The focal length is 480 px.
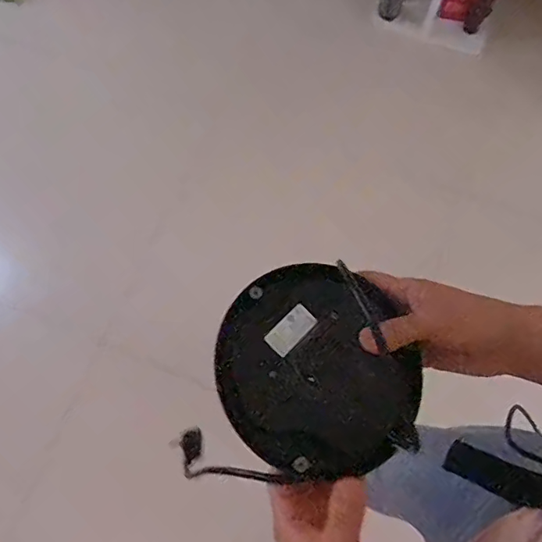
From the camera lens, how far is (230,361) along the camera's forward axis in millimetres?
330

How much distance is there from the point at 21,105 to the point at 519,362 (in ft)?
9.022

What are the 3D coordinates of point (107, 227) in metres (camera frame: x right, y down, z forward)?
(-0.963, -0.255, 2.805)

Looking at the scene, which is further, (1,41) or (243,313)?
(1,41)

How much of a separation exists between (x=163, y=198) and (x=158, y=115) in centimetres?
52.6

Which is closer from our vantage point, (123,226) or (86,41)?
(86,41)

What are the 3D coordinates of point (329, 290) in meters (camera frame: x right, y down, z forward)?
(0.045, 0.015, 0.363)

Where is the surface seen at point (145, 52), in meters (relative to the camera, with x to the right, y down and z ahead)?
(-0.560, -0.975, 2.129)

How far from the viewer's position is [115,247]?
2629 millimetres

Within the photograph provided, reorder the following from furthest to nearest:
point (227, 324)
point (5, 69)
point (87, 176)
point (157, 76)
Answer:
point (87, 176), point (5, 69), point (157, 76), point (227, 324)

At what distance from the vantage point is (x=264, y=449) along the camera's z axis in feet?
1.023

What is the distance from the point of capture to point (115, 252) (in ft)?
8.582

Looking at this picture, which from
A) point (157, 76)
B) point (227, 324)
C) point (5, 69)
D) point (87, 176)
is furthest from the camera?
point (87, 176)

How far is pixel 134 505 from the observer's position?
117.9cm

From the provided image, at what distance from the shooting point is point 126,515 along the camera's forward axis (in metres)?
1.169

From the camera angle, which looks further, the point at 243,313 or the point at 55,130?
the point at 55,130

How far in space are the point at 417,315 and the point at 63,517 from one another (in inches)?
44.66

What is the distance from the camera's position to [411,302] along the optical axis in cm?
36.6

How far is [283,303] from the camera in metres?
0.352

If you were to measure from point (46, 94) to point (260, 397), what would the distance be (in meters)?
2.630

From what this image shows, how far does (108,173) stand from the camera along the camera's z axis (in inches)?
106.67

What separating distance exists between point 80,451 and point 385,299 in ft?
3.905

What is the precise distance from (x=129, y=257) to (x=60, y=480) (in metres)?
1.473
